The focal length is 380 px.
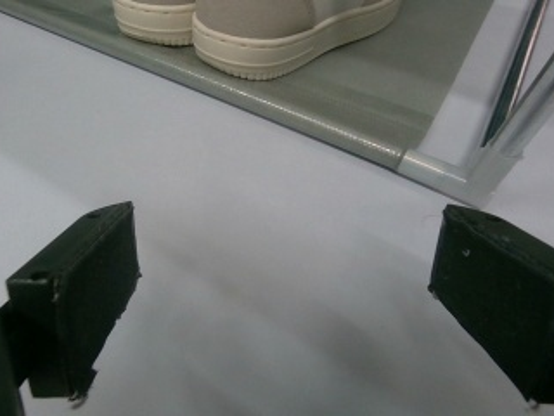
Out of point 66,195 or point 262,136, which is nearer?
point 66,195

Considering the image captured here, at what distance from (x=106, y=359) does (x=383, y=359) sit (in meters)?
0.082

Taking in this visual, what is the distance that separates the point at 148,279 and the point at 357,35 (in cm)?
18.6

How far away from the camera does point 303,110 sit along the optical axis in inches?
6.90

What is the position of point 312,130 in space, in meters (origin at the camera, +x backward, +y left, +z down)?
(-0.172, -0.016, -0.035)

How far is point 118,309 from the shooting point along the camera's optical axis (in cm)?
8.2

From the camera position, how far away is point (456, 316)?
0.297 ft

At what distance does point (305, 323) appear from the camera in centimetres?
11.9

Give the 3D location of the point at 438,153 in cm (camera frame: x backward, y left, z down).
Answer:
(-17.4, -7.2, -2.4)

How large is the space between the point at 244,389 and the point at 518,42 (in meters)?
0.258

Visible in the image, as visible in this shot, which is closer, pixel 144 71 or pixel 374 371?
pixel 374 371

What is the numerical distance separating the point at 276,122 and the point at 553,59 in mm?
104

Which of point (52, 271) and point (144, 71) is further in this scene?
point (144, 71)

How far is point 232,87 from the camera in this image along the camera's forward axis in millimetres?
183

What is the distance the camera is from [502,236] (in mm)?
81

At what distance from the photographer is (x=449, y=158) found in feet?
0.567

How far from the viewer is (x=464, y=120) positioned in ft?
0.628

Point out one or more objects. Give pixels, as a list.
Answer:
- metal corner post (523, 96)
